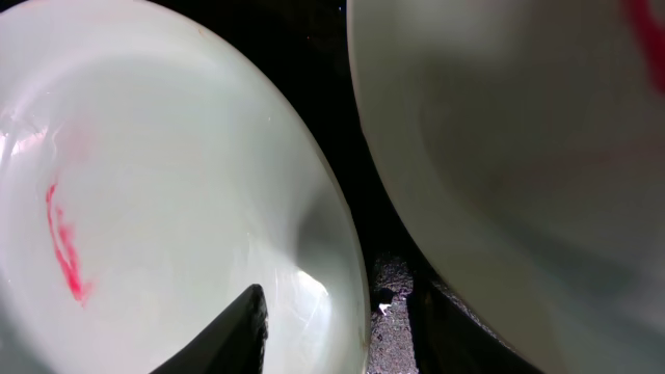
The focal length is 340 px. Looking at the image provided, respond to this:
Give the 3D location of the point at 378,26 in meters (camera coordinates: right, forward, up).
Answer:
(0.013, 0.089, 0.042)

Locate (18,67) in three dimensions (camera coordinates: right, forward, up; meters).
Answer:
(-0.121, 0.130, 0.046)

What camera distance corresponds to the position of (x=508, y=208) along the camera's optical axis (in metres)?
0.095

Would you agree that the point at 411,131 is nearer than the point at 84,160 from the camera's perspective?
Yes

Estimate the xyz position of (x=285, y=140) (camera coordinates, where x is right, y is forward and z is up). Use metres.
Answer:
(-0.013, 0.101, 0.013)

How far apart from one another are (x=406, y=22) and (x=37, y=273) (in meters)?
0.182

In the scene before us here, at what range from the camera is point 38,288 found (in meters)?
0.149

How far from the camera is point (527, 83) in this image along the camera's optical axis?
3.49 inches

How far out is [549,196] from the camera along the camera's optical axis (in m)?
0.092

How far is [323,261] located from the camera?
10.4 centimetres

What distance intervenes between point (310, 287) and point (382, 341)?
0.104 ft

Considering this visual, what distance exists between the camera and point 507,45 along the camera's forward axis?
8.8 cm

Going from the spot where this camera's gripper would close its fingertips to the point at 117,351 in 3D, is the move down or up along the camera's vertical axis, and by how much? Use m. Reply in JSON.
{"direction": "down", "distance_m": 0.035}

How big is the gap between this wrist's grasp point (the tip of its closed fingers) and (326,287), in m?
0.012

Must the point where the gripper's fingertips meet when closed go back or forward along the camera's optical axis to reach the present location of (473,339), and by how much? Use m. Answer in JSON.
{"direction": "back", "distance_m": 0.033}

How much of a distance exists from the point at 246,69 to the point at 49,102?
0.296ft

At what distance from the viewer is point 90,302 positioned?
0.466ft

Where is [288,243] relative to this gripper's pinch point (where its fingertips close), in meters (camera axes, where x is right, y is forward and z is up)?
(-0.013, 0.013, 0.016)

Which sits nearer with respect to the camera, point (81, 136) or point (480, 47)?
point (480, 47)

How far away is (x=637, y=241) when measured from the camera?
0.088 meters

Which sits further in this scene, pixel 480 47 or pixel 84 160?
pixel 84 160

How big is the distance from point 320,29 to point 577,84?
72 mm

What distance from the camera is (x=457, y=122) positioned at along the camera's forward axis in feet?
0.305
